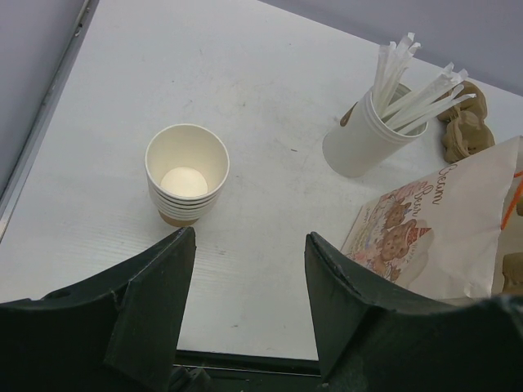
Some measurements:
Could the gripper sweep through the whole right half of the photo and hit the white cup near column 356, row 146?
yes
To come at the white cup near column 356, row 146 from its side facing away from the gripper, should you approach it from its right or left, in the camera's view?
right
